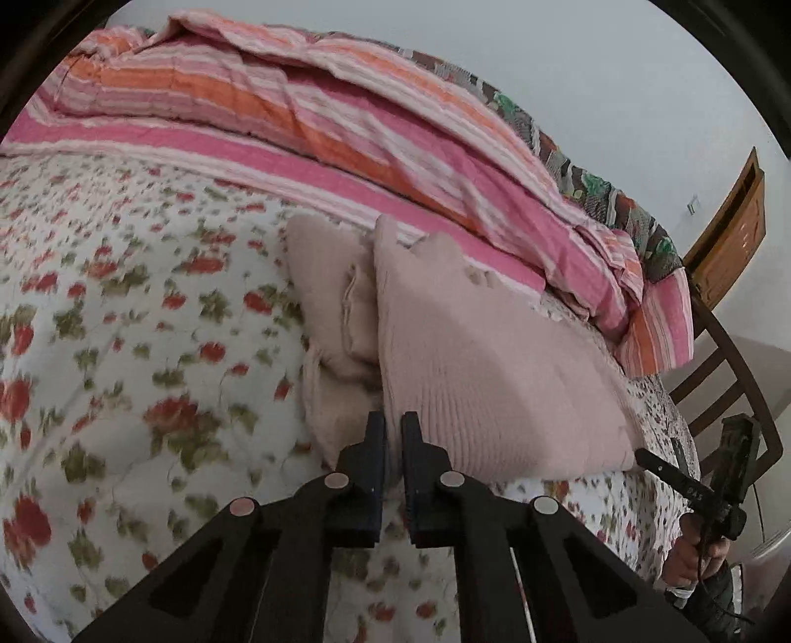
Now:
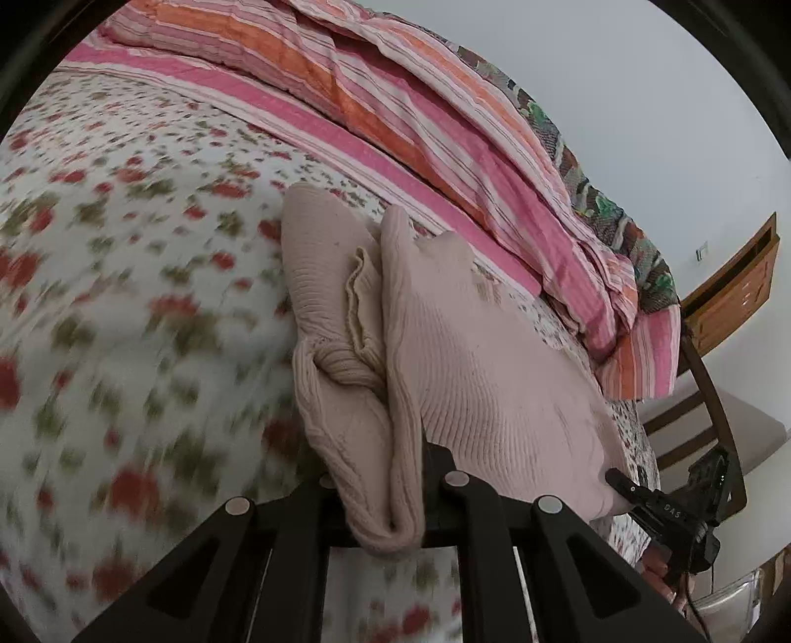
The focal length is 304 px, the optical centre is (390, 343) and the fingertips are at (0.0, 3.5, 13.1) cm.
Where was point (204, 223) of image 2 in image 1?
[187, 310]
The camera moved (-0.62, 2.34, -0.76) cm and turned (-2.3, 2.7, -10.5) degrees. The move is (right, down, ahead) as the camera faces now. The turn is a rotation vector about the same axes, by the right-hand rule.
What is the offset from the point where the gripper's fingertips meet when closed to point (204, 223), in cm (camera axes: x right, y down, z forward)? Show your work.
Match in image 1: (187, 310)
Lens distortion: too large to triangulate
Estimated depth: about 13.6 cm
Right of the camera: about -10.3 cm
Down from the camera: about -6.7 cm
Offset = (right, down, depth) - fingertips = (-10.3, -6.7, 13.6) - (0.0, 3.5, 13.1) = (-10.3, -10.2, 0.5) cm
Between the fingers? no
